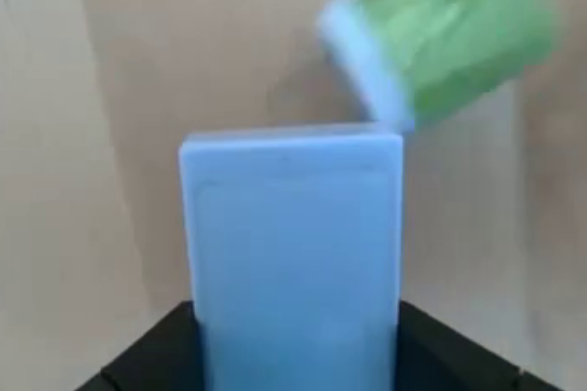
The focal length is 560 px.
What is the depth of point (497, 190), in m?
0.129
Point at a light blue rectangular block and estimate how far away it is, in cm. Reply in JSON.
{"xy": [294, 296], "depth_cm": 9.1}
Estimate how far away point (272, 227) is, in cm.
8.8
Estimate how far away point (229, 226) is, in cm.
8.8
